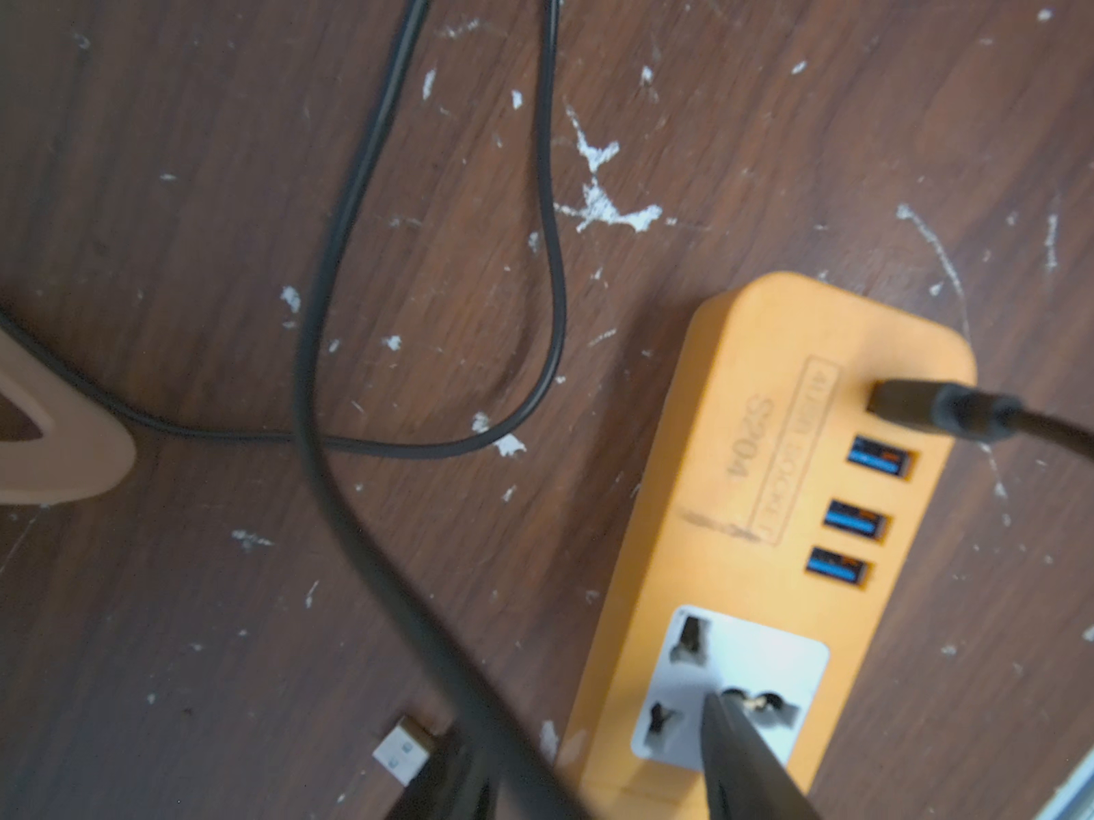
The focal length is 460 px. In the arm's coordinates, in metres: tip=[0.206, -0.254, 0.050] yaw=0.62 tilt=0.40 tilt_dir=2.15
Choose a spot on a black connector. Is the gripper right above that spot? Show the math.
Black connector: pixel (935, 408)
Where the gripper would land: (595, 685)
Gap right in the image ≈ 0.055 m
Gap up in the image ≈ 0.055 m
Image right, in the arm's axes = (cos(yaw), sin(yaw)) = (cos(0.62), sin(0.62)) = (0.814, 0.581)
Image up, in the arm's axes = (-sin(yaw), cos(yaw)) = (-0.581, 0.814)
Move = gap right × image right + gap up × image up = 0.055 × (0.814, 0.581) + 0.055 × (-0.581, 0.814) = (0.013, 0.077) m
New position = tip + move = (0.206, -0.254) + (0.013, 0.077) = (0.219, -0.177) m
Distance to move = √(0.013² + 0.077²) = 0.078 m
Lined up (within 0.02 m)? 0.078 ≥ 0.02, so no
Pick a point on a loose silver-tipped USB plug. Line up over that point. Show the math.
Loose silver-tipped USB plug: pixel (405, 749)
Where the gripper would land: (595, 685)
Gap right in the image ≈ -0.052 m
Gap up in the image ≈ -0.033 m
Image right, in the arm's axes = (cos(yaw), sin(yaw)) = (cos(0.62), sin(0.62)) = (0.814, 0.581)
Image up, in the arm's axes = (-sin(yaw), cos(yaw)) = (-0.581, 0.814)
Move = gap right × image right + gap up × image up = -0.052 × (0.814, 0.581) + (-0.033) × (-0.581, 0.814) = (-0.023, -0.057) m
New position = tip + move = (0.206, -0.254) + (-0.023, -0.057) = (0.183, -0.311) m
Distance to move = √((-0.023)² + (-0.057)²) = 0.061 m
Lined up already (within 0.02 m)? 0.061 ≥ 0.02, so no
